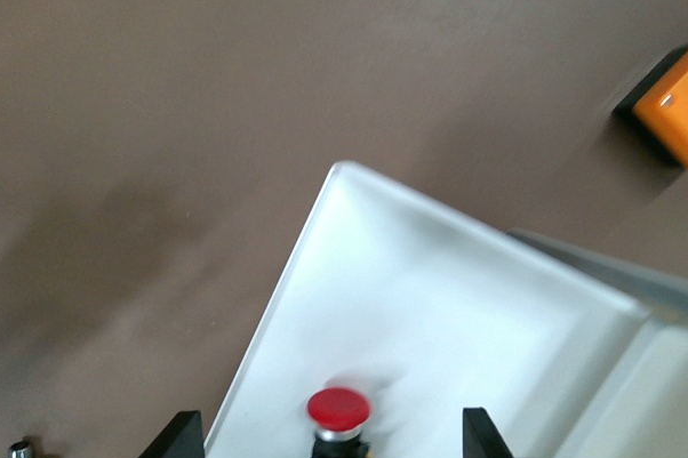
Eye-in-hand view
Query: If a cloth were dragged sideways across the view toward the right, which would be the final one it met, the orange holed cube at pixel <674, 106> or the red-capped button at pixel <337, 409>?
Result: the orange holed cube
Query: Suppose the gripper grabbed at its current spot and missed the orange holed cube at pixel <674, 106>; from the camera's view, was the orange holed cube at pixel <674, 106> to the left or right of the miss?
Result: right
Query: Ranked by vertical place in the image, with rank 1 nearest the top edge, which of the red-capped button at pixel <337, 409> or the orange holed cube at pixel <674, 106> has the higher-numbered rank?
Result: the red-capped button
